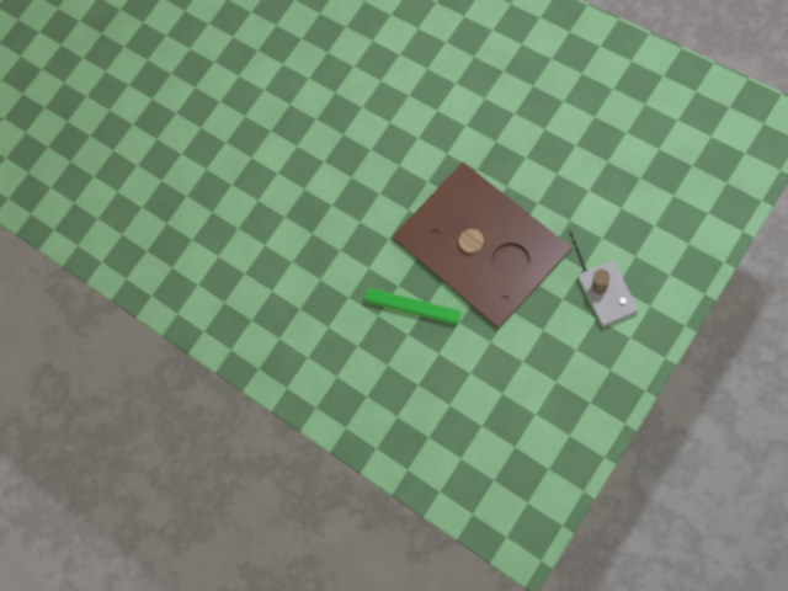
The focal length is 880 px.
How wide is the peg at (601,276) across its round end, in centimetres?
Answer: 1.9 cm
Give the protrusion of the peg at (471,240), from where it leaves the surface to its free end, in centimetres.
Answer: 0.9 cm
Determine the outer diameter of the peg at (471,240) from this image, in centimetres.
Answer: 3.0 cm
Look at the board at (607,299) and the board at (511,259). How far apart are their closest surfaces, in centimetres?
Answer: 2.9 cm
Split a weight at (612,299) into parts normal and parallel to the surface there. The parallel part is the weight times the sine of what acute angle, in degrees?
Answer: 0 degrees
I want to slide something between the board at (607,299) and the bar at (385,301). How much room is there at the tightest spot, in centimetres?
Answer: 14.8 cm
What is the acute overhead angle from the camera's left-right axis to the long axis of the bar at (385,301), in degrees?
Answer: 17 degrees
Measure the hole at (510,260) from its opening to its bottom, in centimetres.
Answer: 0.9 cm
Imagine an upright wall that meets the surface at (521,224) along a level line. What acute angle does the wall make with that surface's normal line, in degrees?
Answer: 0 degrees
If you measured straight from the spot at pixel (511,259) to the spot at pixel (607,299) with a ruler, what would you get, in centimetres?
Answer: 12.7 cm
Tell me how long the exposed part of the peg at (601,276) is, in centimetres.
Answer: 4.0 cm
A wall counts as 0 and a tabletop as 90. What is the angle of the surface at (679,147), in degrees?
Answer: 90 degrees
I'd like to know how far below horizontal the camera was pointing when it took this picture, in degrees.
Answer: 71 degrees
